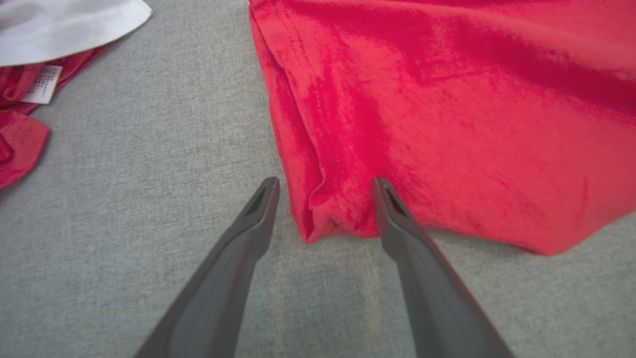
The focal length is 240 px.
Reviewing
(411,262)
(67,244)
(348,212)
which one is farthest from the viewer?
(67,244)

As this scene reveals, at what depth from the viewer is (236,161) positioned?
0.120m

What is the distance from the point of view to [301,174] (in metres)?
0.101

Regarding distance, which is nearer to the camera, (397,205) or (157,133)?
(397,205)

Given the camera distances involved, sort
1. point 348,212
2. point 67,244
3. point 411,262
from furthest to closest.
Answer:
point 67,244 → point 348,212 → point 411,262

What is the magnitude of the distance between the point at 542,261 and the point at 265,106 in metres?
0.148

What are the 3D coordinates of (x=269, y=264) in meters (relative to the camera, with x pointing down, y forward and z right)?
(0.041, 0.106, -0.021)

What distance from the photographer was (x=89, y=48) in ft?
0.458

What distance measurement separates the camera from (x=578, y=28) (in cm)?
12.2

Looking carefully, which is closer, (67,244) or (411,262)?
(411,262)

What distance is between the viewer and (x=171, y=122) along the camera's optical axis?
0.130 m

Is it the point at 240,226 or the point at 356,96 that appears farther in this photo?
the point at 356,96

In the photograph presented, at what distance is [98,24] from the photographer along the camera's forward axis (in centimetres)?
14.0

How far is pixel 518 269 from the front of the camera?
101 millimetres

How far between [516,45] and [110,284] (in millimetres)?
214

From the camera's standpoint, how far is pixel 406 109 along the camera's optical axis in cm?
11.3

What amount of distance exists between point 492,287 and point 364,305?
2.15 inches

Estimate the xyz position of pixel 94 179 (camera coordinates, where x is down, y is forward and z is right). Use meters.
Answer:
(0.004, 0.123, -0.117)

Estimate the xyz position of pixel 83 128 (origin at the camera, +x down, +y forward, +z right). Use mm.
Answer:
(-25, 134, -135)

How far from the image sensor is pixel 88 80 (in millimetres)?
145

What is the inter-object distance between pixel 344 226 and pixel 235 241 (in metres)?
0.041

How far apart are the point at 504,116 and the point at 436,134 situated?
0.034 m

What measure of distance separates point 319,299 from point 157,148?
0.360ft
